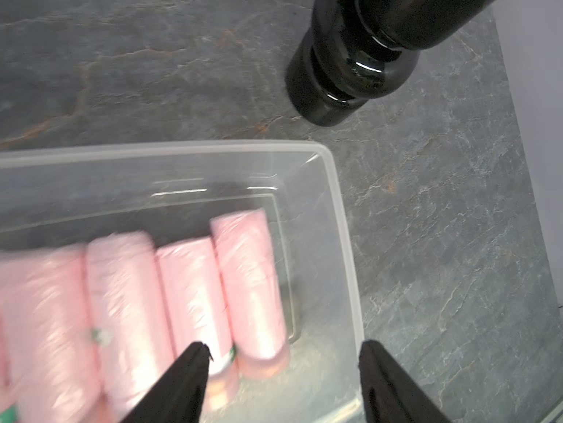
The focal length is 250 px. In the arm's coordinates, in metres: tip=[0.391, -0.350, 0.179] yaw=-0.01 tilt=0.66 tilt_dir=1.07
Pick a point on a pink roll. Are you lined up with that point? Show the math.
Pink roll: pixel (128, 305)
Spot straight below the gripper: (232, 297)
Offset right in the picture: about -0.073 m
Offset up in the picture: about 0.000 m
Picture right, in the arm's axes = (cos(yaw), sin(yaw)) = (cos(-0.01), sin(-0.01)) = (1.000, -0.010)
Picture up, in the arm's axes = (-sin(yaw), cos(yaw)) = (0.010, 1.000)
Move = offset right * picture right + offset up * picture up = -0.073 * (1.000, -0.010) + 0.000 * (0.010, 1.000) = (-0.073, 0.001) m
Target = tip + move = (0.391, -0.350) + (-0.073, 0.001) = (0.318, -0.349) m
Distance to move = sqrt((-0.073)^2 + 0.001^2) = 0.073 m
Lined up (within 0.02 m)? 0.073 >= 0.02, so no
